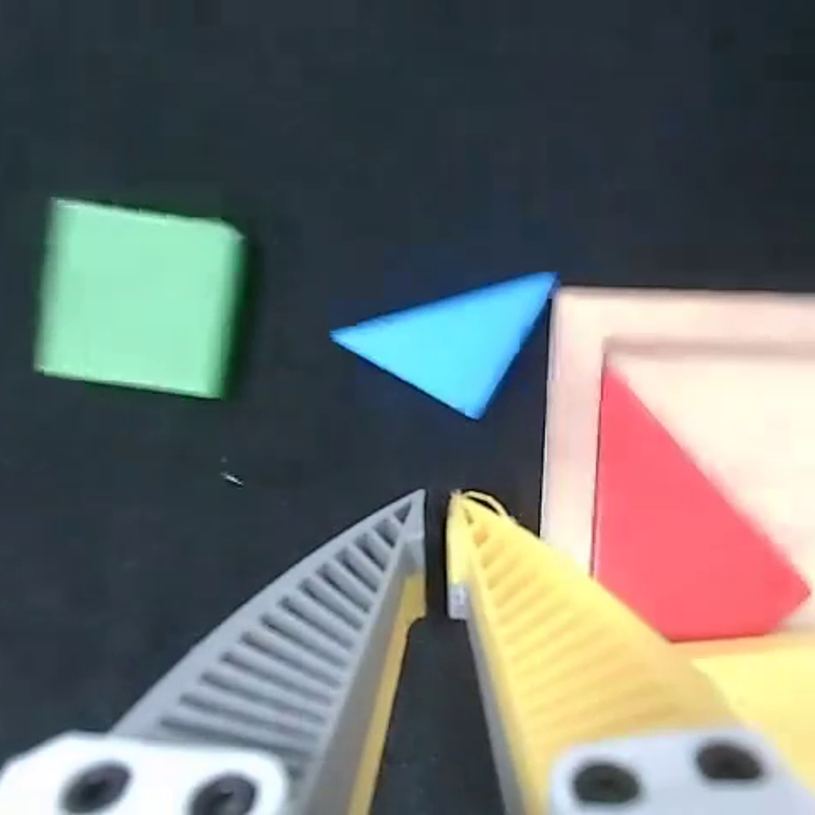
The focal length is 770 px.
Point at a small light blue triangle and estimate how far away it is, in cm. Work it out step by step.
Pixel: (450, 340)
Edge pixels: (441, 299), (475, 418)
Apparent size = √((475 - 441)² + (418 - 299)²) = 124 px
True size ≈ 2.6 cm
Distance from the camera = focal length × true size / apparent size = 770 × 2.6 / 124 = 16.1 cm
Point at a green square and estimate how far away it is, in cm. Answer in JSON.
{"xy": [138, 297], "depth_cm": 15.3}
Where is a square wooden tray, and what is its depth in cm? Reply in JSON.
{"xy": [569, 427], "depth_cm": 16.4}
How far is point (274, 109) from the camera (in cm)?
15.8
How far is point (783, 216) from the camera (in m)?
0.165
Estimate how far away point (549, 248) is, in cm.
16.3
